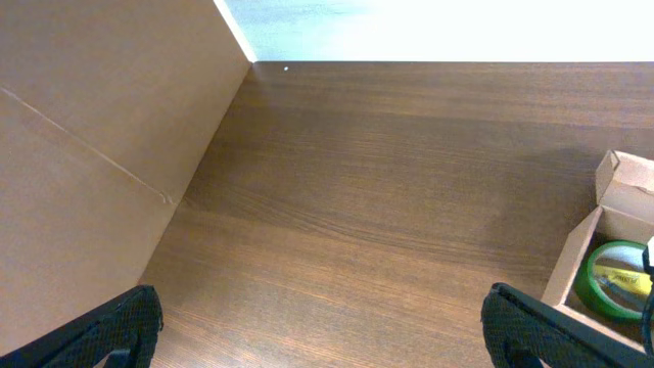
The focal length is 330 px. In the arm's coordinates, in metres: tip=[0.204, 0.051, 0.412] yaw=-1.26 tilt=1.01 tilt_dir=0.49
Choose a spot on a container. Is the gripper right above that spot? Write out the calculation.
Container: pixel (570, 261)
Spot straight below the gripper: (406, 361)
Gap right in the image ≈ 0.210 m
Gap up in the image ≈ 0.104 m
Image right, in the arm's axes = (cos(yaw), sin(yaw)) = (cos(-1.26), sin(-1.26)) = (0.306, -0.952)
Image up, in the arm's axes = (-sin(yaw), cos(yaw)) = (0.952, 0.306)
Move = gap right × image right + gap up × image up = 0.210 × (0.306, -0.952) + 0.104 × (0.952, 0.306) = (0.163, -0.168) m
Goal = tip + move = (0.204, 0.051) + (0.163, -0.168) = (0.367, -0.117) m
Distance to move = √(0.163² + (-0.168)²) = 0.234 m
Lined up (within 0.02 m)? 0.234 ≥ 0.02, so no
